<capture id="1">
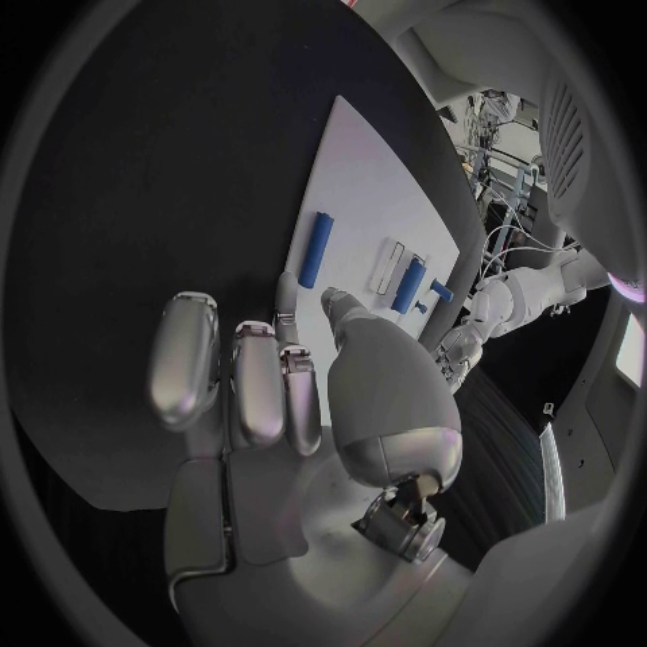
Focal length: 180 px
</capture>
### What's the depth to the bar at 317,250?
13.7 cm or so.

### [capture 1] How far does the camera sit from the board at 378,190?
The depth is 15.8 cm.

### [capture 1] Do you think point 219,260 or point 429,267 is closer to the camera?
Point 219,260 is the nearer one.

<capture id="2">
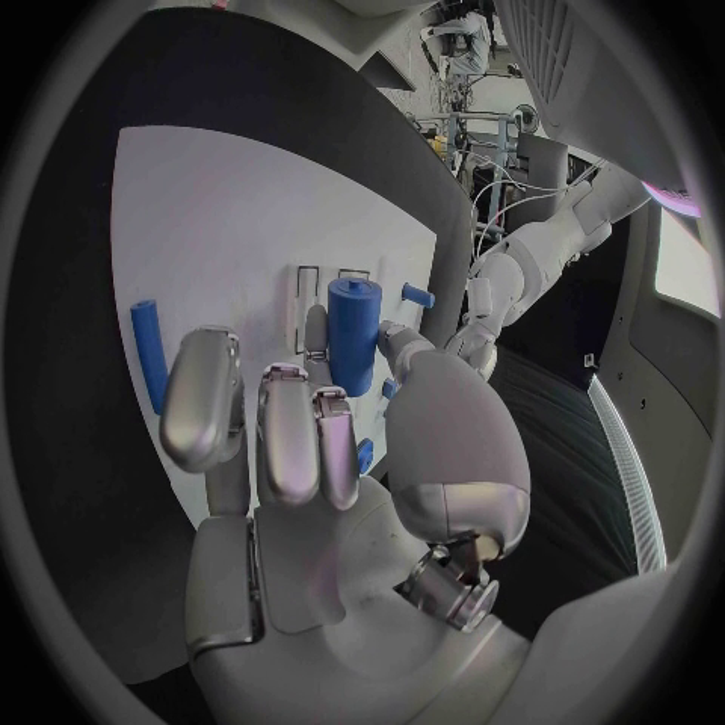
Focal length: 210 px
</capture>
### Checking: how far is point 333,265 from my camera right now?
Roughly 17.0 cm.

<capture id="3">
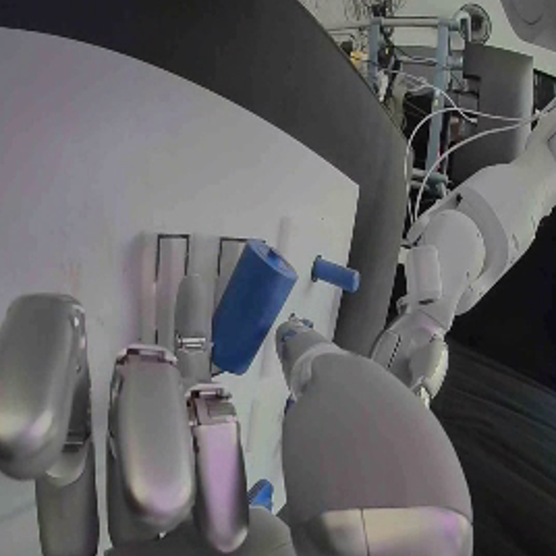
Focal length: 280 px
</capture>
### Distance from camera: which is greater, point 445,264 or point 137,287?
Probably point 445,264.

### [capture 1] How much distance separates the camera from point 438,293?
Close to 29.1 cm.

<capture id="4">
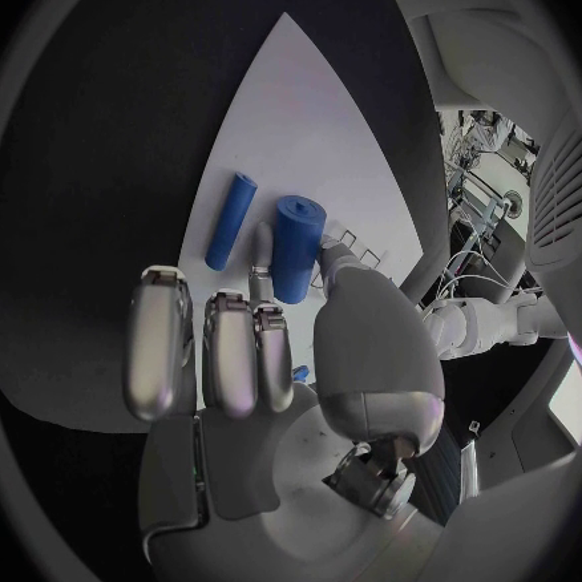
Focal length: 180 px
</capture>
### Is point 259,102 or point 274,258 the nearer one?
Looks like point 259,102.

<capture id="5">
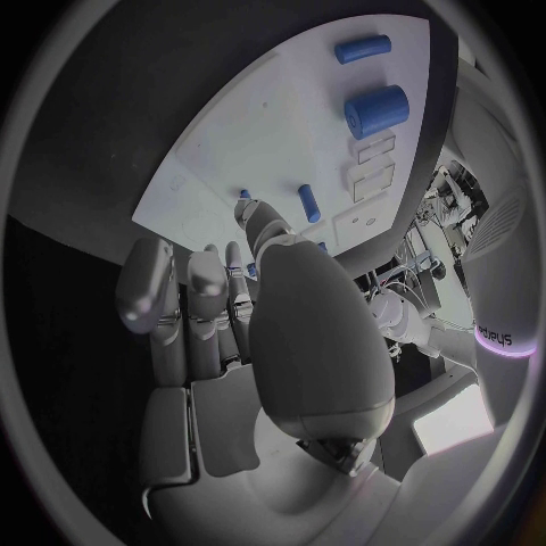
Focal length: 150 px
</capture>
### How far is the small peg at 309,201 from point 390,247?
They're about 50.5 cm apart.

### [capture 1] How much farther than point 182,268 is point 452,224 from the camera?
16.4 cm more distance.

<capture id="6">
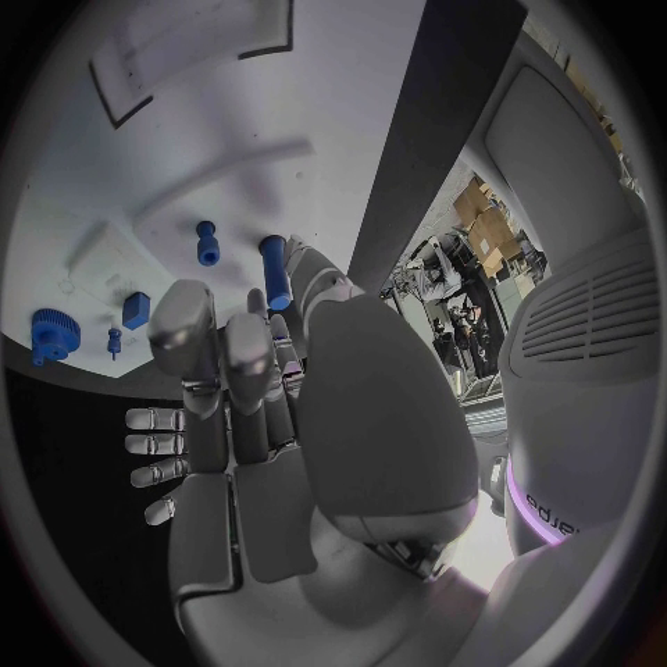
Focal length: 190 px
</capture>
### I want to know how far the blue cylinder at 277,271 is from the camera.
11.9 cm, roughly.

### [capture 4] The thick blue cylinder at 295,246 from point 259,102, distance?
Straight line: 7.1 cm.

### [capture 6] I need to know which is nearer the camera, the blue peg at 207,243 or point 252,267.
The blue peg at 207,243.

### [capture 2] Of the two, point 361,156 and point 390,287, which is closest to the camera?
Point 361,156 is nearer.

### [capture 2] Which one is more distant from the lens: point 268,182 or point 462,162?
Farther: point 462,162

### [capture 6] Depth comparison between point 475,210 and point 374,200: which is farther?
Point 475,210 is more distant.

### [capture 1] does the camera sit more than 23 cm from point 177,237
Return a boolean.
false

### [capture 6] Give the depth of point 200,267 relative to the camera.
About 11.9 cm.

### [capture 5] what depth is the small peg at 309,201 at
Close to 15.9 cm.

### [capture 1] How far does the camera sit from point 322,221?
The depth is 12.9 cm.

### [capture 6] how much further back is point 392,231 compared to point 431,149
Point 392,231 is farther by 8.5 cm.

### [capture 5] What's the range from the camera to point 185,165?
That's 11.1 cm.

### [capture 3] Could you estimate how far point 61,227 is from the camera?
Roughly 9.4 cm.

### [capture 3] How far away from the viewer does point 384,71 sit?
Its depth is about 127.8 cm.

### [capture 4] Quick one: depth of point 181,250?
Maybe 10.6 cm.

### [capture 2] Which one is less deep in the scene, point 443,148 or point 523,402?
That would be point 443,148.

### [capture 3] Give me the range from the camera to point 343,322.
That's 39.3 cm.

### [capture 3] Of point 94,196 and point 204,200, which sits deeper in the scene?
That's point 204,200.

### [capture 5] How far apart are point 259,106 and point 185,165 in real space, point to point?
Close to 7.4 cm.

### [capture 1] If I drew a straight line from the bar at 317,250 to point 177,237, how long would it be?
Close to 10.2 cm.

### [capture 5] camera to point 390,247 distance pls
I'd estimate 45.9 cm.

